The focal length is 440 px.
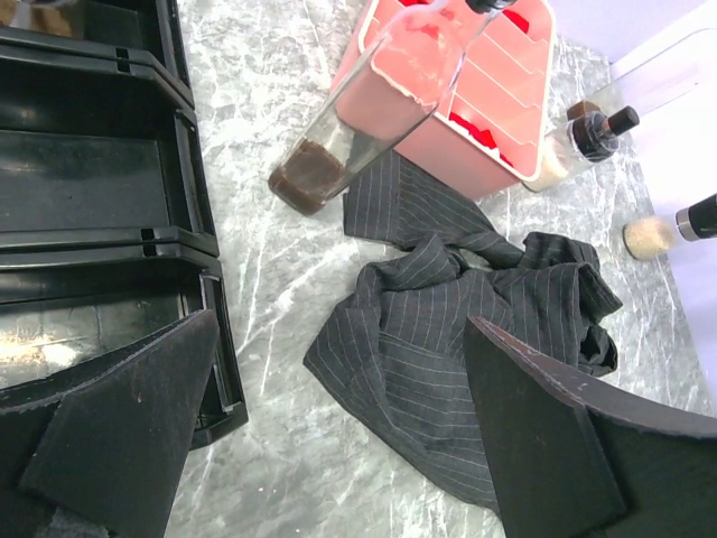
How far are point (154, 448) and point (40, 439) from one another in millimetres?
41

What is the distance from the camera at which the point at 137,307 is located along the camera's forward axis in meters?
0.313

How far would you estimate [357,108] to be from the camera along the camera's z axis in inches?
10.84

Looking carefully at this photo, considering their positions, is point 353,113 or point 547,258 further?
point 547,258

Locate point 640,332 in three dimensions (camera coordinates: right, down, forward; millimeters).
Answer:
(423, 90, 649)

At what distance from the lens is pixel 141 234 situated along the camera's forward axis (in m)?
0.254

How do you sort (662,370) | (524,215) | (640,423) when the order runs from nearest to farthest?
1. (640,423)
2. (524,215)
3. (662,370)

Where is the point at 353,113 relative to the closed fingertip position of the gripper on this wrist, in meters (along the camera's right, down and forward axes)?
(0.004, -0.119, 0.131)

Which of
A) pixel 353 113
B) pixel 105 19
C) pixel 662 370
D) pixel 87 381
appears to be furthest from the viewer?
pixel 662 370

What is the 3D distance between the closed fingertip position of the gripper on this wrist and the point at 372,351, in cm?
19.6

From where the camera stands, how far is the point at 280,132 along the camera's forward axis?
1.368 feet

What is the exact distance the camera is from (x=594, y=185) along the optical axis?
68.7cm

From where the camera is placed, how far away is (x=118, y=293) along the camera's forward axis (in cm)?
30.8

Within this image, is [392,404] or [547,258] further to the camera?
[547,258]

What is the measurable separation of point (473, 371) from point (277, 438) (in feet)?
0.825

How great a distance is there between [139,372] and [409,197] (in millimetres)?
391

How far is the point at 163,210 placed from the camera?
34.2 cm

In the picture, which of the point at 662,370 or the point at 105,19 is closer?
the point at 105,19

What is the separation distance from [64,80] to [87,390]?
26.7cm

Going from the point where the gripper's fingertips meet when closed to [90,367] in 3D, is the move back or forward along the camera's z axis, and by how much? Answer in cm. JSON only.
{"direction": "back", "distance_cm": 5.5}

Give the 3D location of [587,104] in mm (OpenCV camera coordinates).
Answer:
(358, -259, 674)

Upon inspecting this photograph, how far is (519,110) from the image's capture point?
0.522 m

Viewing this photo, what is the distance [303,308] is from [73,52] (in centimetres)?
23.9

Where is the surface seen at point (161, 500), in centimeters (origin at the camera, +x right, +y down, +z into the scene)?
(-4.9, 5.8, 11.0)

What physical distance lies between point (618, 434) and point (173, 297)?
31.9 centimetres

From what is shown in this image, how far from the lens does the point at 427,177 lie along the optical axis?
1.614 ft

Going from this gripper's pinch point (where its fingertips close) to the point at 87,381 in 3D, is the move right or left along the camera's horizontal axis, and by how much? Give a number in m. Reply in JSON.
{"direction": "left", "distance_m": 0.046}
